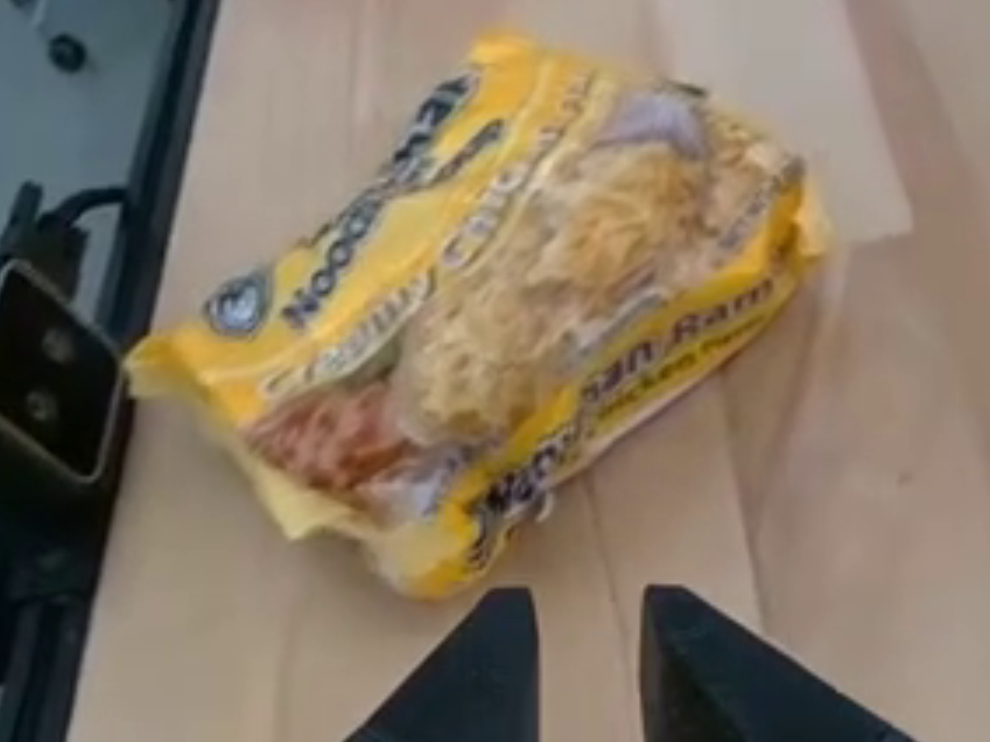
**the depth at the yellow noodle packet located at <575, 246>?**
Its depth is about 21.9 centimeters.

